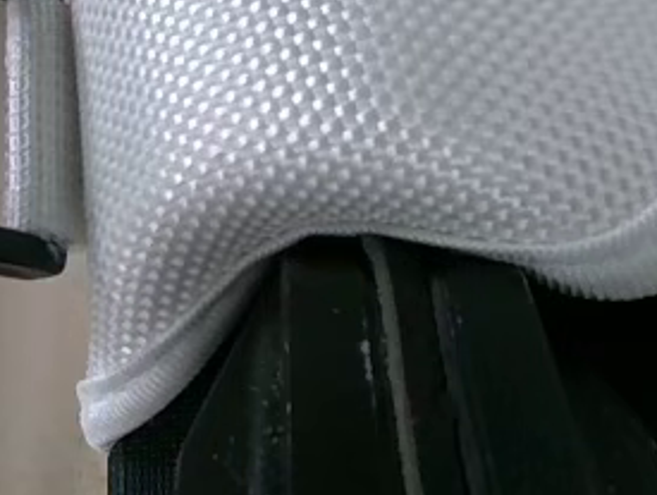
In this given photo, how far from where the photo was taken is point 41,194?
9.0cm

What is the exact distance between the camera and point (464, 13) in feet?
0.247

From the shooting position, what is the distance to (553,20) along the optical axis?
0.251 feet

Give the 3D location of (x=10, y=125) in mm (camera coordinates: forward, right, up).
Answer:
(91, -31, 12)

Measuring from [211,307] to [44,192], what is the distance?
23 millimetres

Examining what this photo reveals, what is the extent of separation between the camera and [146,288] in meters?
0.081

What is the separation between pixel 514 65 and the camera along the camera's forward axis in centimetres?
7.4

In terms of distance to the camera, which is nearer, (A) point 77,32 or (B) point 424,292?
(B) point 424,292

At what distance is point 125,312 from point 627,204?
44 millimetres

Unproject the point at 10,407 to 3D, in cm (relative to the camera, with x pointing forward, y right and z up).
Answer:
(12.9, -4.3, -2.1)

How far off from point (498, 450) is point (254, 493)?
1.5 centimetres

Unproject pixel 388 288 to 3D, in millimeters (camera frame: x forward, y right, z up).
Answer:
(70, 4, -3)

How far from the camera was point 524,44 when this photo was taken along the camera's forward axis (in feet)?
0.247

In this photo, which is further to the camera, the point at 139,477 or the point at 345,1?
the point at 139,477

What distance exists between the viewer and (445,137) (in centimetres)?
7.1

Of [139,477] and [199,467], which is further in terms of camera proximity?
[139,477]

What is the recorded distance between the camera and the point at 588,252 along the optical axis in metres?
0.072

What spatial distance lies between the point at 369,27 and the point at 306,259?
0.062 feet

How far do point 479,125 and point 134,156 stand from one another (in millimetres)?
29

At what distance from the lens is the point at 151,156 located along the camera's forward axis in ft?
0.256
